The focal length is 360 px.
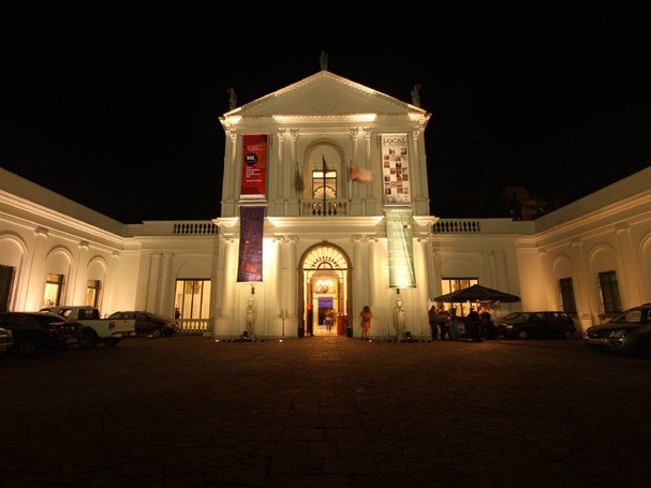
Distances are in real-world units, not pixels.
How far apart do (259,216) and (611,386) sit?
13.5 meters

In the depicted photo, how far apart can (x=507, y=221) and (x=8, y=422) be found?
2197cm

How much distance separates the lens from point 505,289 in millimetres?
19863

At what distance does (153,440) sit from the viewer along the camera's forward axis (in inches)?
152

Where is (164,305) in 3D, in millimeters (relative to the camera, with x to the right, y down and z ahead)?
(-8979, 3408, 20275)

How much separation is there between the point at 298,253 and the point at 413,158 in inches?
288

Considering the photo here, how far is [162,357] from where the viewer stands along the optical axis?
34.1ft

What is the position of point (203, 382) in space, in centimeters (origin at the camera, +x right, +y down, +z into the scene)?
(-228, 258, 678)

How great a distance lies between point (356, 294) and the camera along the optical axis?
1634 centimetres

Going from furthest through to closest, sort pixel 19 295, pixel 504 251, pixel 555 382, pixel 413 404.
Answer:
pixel 504 251 → pixel 19 295 → pixel 555 382 → pixel 413 404

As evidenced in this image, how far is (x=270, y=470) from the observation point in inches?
123

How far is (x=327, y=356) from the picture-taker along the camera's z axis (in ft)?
33.8

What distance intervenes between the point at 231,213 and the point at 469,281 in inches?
523

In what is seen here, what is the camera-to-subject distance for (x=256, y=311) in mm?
16327

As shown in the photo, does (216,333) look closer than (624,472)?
No

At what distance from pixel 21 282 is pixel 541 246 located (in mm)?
25239

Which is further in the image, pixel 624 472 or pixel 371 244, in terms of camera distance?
pixel 371 244

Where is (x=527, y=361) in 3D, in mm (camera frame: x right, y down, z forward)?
(5236, 3062, 9391)

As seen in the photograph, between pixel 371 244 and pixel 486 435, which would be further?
pixel 371 244

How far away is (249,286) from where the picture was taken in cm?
1658

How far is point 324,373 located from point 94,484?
16.8 feet

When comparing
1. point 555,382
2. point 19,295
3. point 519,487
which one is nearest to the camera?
point 519,487

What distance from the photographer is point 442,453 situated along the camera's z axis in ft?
11.5
